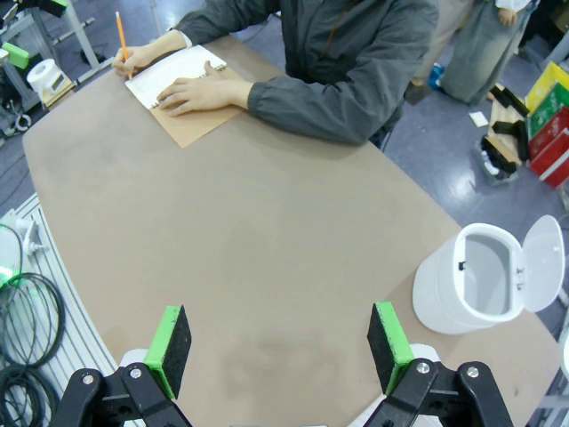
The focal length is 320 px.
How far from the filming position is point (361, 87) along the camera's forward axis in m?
0.528

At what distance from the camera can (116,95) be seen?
2.128 ft

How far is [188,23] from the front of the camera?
0.669 m

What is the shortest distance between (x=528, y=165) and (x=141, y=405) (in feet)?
7.859

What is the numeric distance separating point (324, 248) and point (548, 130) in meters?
2.057

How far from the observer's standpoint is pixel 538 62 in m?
2.377

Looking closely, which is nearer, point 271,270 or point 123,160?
point 271,270

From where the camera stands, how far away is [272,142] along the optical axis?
59.4 centimetres

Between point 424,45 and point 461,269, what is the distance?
411mm

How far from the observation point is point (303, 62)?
2.317 feet

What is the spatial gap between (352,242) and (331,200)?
82 millimetres

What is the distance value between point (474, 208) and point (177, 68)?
162.0cm

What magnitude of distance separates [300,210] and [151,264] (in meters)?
0.260

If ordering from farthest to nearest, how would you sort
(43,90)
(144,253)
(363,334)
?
(43,90) > (144,253) > (363,334)

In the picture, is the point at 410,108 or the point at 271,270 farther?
the point at 410,108

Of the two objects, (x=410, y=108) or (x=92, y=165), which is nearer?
(x=92, y=165)

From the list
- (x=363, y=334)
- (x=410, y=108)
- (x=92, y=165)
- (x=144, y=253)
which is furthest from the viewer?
(x=410, y=108)

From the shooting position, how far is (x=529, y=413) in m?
0.384

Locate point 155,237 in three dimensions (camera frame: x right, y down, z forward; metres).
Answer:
(-0.215, 0.028, 0.510)

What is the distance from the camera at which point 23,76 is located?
158.9 cm

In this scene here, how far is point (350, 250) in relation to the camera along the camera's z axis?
20.07 inches

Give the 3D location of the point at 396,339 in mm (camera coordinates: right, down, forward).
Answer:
(39, 42, 104)

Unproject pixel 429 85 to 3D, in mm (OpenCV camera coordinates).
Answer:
(1016, -937, 1966)
